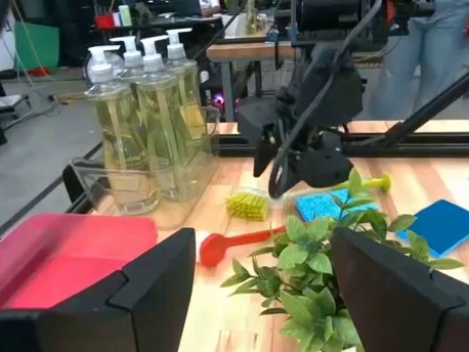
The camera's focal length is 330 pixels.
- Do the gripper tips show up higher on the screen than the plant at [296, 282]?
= yes
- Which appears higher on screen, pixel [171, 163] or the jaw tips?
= pixel [171, 163]
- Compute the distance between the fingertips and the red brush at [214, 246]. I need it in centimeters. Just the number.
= 31.1
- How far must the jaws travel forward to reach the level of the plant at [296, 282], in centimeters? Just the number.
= 9.3
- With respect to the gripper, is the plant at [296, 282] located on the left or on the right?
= right
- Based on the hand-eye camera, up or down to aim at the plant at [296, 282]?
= down
